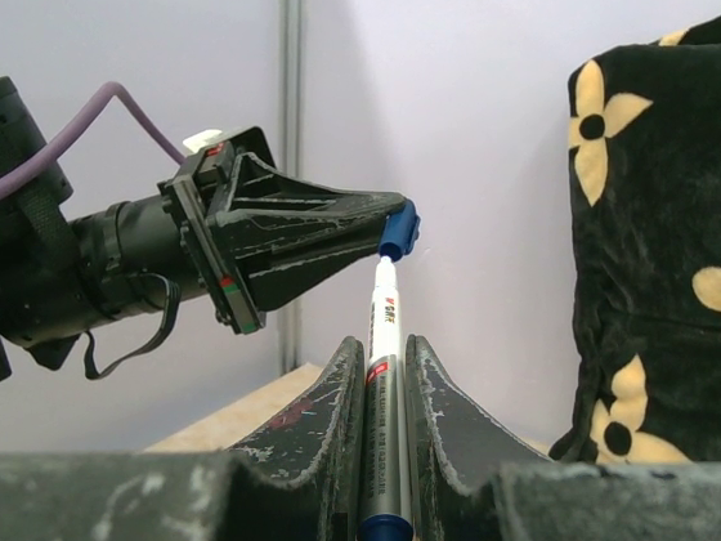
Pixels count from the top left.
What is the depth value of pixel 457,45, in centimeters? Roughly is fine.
78 centimeters
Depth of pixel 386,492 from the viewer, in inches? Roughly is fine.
4 inches
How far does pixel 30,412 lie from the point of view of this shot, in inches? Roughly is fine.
27 inches
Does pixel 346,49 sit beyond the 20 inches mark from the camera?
yes
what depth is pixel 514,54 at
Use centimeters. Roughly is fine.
74 centimeters
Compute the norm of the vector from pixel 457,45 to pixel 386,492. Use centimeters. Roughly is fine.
78 centimeters
